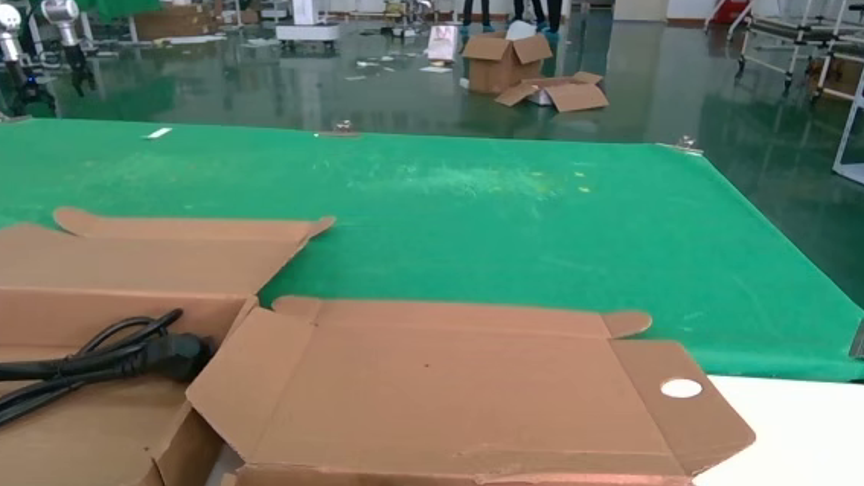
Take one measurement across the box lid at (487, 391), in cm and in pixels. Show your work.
Real span ≈ 31.2 cm
Edges: (199, 379), (726, 402)
Apparent span = √((726 - 199)² + (402 - 379)²) = 528 px
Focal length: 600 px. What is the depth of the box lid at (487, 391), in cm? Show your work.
Depth = focal length · real span / apparent span = 600 · 31.2 / 528 = 35.5 cm
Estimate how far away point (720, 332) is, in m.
0.48
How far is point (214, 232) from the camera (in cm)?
63.5
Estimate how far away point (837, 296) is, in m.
0.53
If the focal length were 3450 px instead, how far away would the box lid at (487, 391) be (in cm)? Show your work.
Depth = focal length · real span / apparent span = 3450 · 31.2 / 528 = 203.9 cm
